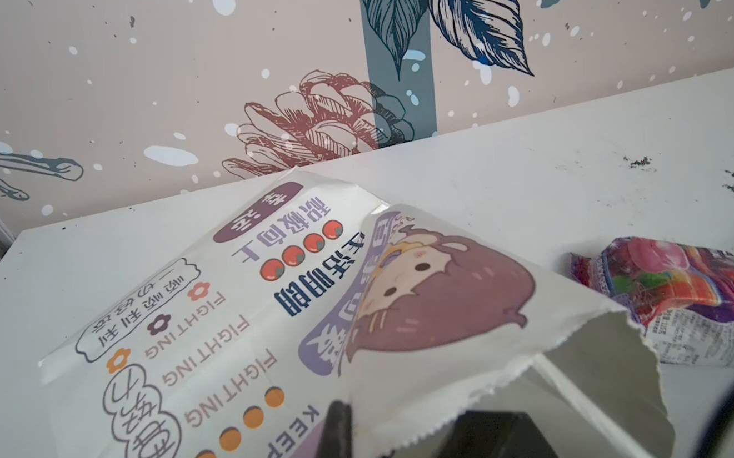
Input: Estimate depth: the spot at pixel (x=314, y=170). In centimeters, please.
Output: I'd say 50.7 centimeters.
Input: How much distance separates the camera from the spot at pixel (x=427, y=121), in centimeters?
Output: The depth is 53.2 centimeters.
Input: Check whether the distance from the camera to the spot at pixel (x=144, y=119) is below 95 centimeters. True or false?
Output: true
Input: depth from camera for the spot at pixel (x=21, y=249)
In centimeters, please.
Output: The spot at pixel (x=21, y=249) sits about 46.2 centimeters away.
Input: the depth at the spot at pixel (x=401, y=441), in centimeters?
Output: I'd say 8.0 centimeters.
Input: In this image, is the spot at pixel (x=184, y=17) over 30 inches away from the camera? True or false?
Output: false
